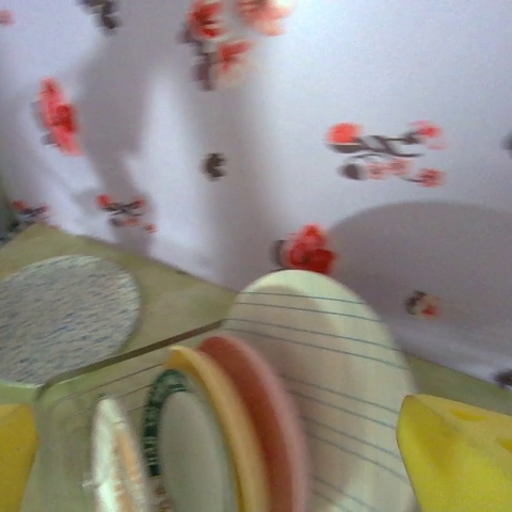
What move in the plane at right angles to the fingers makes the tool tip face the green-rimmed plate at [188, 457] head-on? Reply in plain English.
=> Approximately 0.021 meters to the left and 0.265 meters down.
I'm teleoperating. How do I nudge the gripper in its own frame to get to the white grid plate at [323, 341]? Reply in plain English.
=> In the gripper's frame, the offset from the fingertips to the white grid plate at [323, 341] is 0.101 meters to the right, 0.153 meters down and 0.236 meters forward.
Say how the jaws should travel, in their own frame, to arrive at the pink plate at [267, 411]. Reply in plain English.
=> The fingertips will meet the pink plate at [267, 411] after a gripper-frame move of 0.043 meters to the right, 0.171 meters down and 0.172 meters forward.
